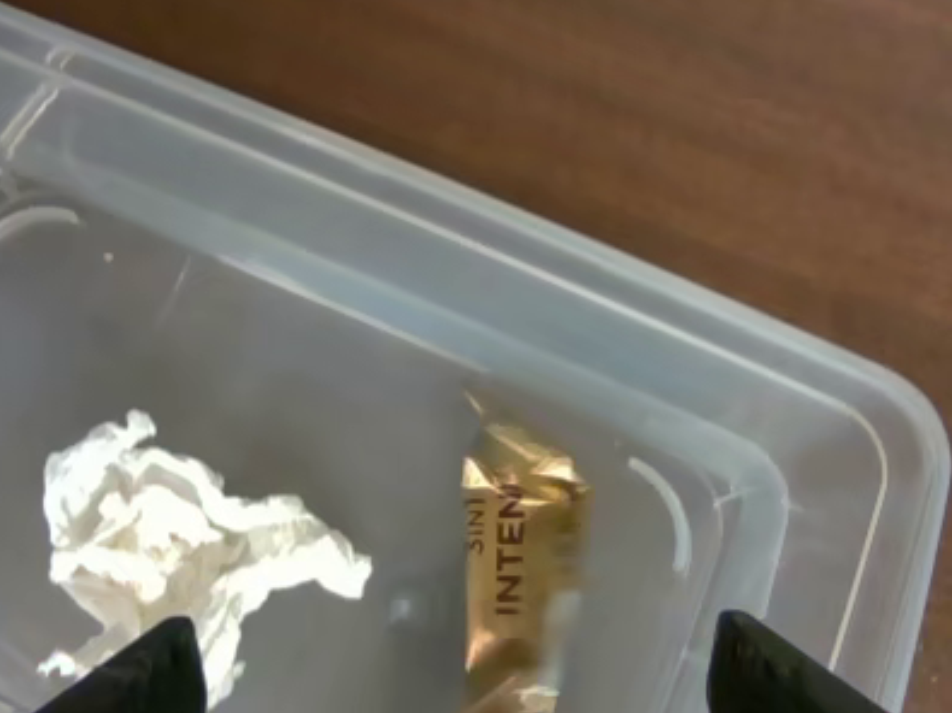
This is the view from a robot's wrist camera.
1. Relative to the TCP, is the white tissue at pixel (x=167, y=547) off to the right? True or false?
False.
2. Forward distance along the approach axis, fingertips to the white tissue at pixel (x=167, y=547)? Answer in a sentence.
Ignoring sideways offset, the white tissue at pixel (x=167, y=547) is ahead of the fingertips along the tool axis by 108 millimetres.
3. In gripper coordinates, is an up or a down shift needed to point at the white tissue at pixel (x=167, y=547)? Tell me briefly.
It's down in the gripper's frame.
